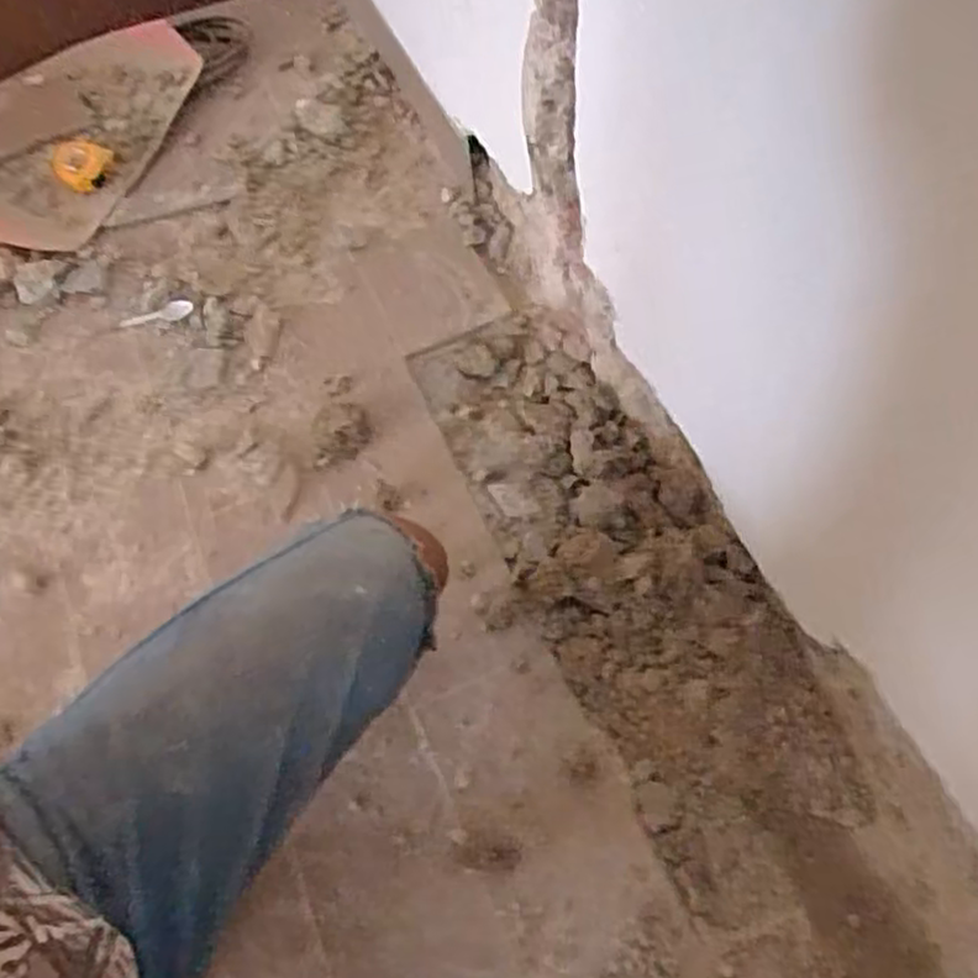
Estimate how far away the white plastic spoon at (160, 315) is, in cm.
106.1
